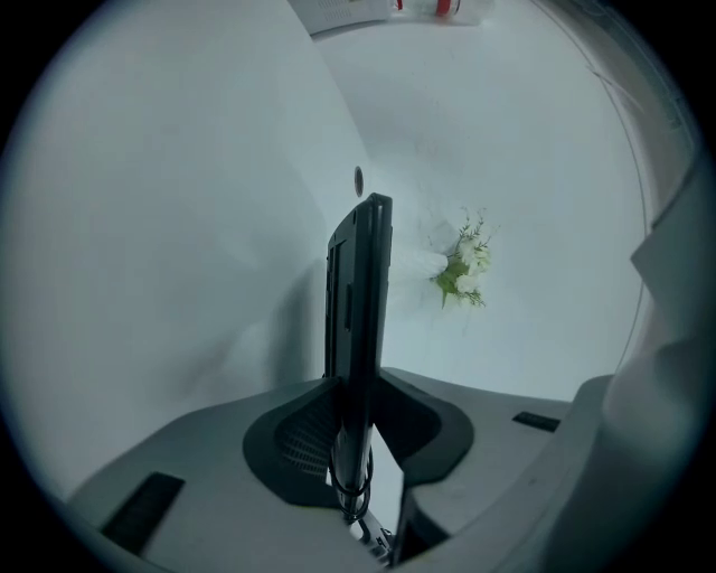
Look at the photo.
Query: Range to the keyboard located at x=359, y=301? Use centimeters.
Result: ~8.0 centimeters
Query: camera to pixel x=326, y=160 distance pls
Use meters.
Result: ~0.199 meters
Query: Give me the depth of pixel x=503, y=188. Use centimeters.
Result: ~34.9 centimeters
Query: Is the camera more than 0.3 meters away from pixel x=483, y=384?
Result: Yes
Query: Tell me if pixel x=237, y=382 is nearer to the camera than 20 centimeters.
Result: Yes
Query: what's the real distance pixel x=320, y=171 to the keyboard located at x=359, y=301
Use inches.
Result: ~7.7 inches
